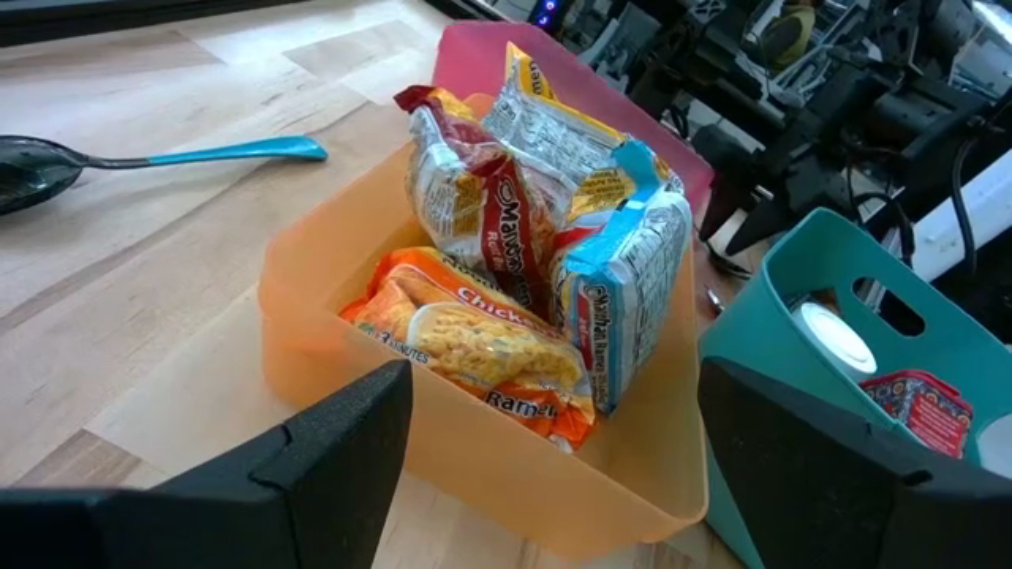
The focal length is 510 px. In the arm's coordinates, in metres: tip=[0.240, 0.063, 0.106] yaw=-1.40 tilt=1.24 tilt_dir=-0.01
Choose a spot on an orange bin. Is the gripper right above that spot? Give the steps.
Orange bin: pixel (317, 316)
Spot straight below the gripper: below the image
Offset right in the image ≈ -0.052 m
Offset up in the image ≈ 0.053 m
Image right, in the arm's axes = (cos(yaw), sin(yaw)) = (cos(-1.40), sin(-1.40)) = (0.170, -0.985)
Image up, in the arm's axes = (-sin(yaw), cos(yaw)) = (0.985, 0.170)
Move = offset right × image right + offset up × image up = -0.052 × (0.170, -0.985) + 0.053 × (0.985, 0.170) = (0.043, 0.060) m
New position = tip + move = (0.240, 0.063) + (0.043, 0.060) = (0.283, 0.123) m
Distance to move = √(0.043² + 0.060²) = 0.074 m
Lined up (within 0.02 m)? 0.074 ≥ 0.02, so no
